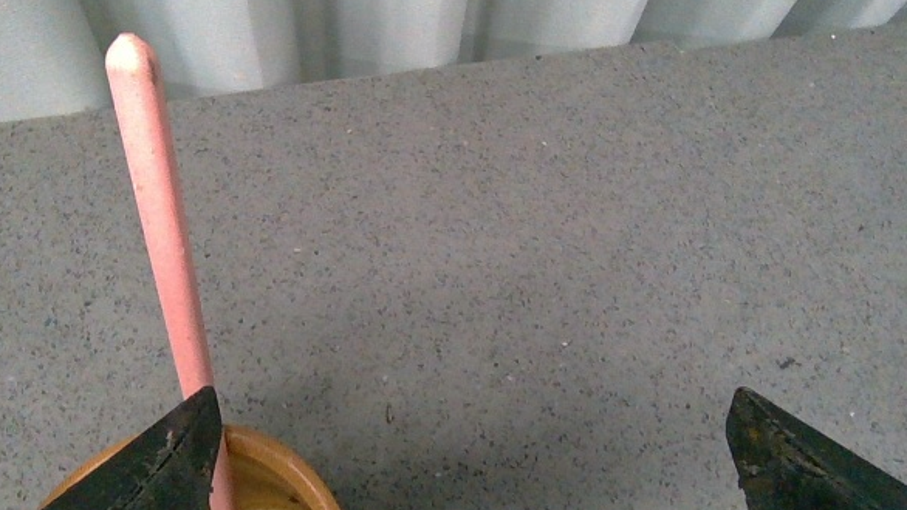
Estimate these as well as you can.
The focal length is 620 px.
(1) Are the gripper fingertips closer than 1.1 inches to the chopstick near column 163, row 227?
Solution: nope
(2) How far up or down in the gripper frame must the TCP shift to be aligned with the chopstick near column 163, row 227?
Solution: 0.8 inches up
